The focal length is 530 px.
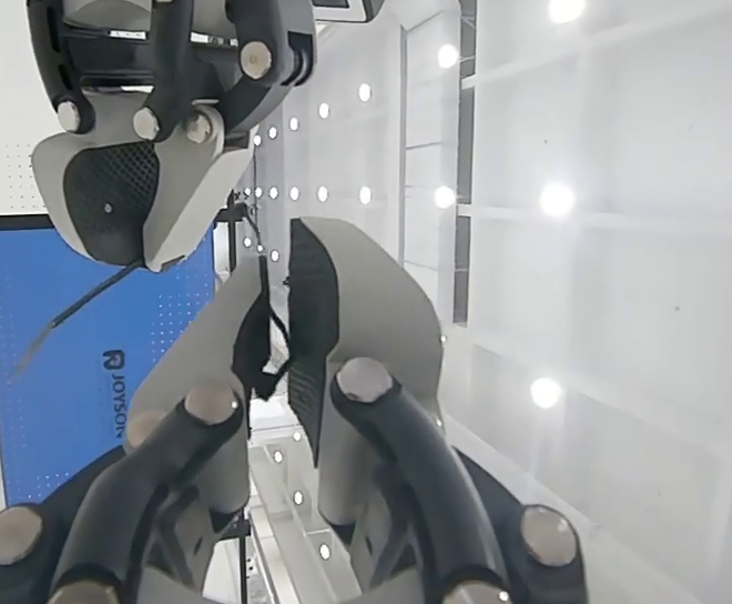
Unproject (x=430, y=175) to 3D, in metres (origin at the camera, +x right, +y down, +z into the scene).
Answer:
(0.594, -1.161, 5.274)

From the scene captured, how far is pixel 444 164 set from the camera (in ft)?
16.802

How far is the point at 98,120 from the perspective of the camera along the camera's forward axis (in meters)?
0.131

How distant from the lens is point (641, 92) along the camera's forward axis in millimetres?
3618

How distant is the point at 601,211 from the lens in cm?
395.0

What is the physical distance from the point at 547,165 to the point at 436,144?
1224mm

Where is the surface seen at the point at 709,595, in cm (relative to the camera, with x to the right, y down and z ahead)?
(208.7, 180.4, 373.6)

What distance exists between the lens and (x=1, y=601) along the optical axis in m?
0.066

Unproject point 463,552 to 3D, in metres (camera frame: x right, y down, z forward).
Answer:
(0.011, 0.030, 0.070)

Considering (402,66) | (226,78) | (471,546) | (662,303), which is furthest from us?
(402,66)

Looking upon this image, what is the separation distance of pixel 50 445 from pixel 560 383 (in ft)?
11.971

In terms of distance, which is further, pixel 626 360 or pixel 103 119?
pixel 626 360

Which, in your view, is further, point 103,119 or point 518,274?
point 518,274

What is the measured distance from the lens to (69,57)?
12.3 cm

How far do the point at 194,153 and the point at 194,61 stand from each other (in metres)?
0.024

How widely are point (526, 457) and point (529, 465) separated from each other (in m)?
0.063

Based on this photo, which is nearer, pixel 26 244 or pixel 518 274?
pixel 26 244

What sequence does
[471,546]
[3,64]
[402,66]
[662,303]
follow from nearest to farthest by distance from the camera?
1. [471,546]
2. [3,64]
3. [662,303]
4. [402,66]

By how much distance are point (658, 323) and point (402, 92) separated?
3.129m

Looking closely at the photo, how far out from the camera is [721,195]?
10.772 feet

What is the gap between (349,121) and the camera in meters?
6.084

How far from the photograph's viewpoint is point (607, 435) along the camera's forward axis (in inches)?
164.46

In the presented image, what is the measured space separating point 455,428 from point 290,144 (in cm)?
396.7
